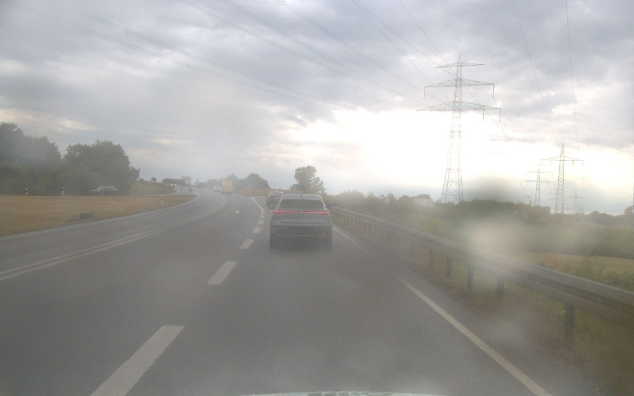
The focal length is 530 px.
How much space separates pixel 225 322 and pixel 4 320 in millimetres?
2691

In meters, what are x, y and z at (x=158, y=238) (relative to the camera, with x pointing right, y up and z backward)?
(-5.63, -1.42, -18.28)

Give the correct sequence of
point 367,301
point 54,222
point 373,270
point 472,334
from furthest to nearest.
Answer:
1. point 54,222
2. point 373,270
3. point 367,301
4. point 472,334

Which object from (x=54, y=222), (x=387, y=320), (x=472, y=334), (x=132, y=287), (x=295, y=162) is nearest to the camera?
(x=472, y=334)

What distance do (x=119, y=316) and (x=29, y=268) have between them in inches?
215

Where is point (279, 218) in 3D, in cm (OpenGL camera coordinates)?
(-109, -58, -1371)

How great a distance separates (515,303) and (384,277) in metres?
2.78

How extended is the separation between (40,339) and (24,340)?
0.55 feet

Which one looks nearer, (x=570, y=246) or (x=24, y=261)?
(x=24, y=261)

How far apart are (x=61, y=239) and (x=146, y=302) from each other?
455 inches

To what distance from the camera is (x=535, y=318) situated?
6.84 m

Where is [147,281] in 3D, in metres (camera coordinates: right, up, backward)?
(-3.08, -1.47, -9.42)

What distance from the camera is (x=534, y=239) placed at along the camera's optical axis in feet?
165

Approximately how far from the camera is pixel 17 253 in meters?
13.6

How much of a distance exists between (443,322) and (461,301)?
1.57 meters

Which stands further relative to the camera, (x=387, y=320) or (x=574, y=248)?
(x=574, y=248)

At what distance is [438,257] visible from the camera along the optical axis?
44.7 feet

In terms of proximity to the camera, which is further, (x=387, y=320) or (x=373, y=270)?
(x=373, y=270)

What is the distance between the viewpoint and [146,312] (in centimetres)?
689

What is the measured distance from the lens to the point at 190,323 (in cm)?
654

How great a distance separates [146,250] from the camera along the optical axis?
1445 centimetres

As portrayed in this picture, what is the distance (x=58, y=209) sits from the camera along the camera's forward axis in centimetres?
3794

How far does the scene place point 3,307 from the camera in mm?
7302
